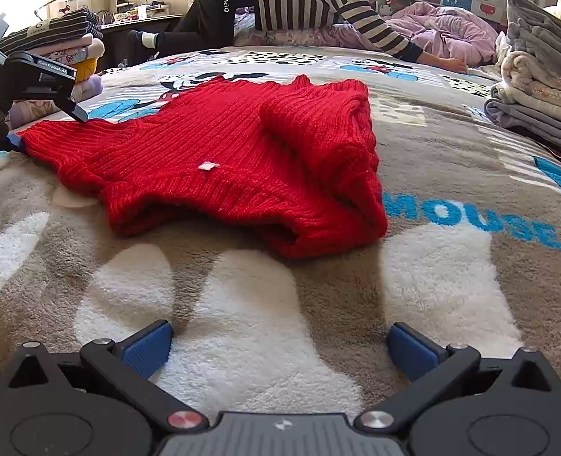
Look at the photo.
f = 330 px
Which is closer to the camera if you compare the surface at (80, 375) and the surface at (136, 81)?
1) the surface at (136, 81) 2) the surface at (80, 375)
2
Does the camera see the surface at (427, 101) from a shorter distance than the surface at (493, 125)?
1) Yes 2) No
2
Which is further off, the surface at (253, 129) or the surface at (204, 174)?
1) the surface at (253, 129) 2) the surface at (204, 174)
1
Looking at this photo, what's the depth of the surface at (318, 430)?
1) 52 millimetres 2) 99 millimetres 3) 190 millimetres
1
